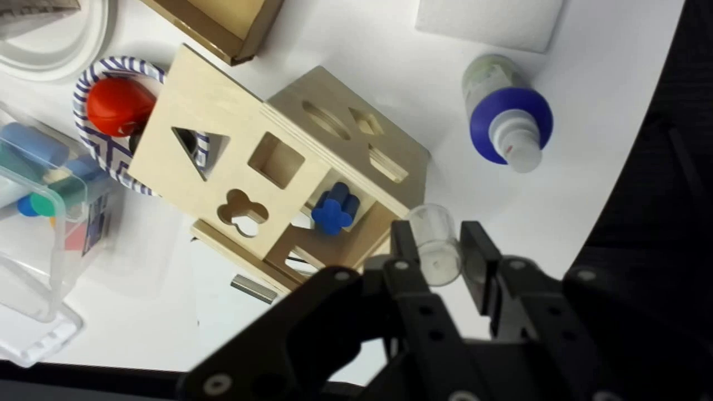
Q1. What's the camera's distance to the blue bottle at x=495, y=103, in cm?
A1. I'd estimate 25.6 cm.

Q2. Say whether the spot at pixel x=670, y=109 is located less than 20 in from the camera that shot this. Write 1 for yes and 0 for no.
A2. 0

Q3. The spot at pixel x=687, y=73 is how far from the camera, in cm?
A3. Around 101.1 cm.

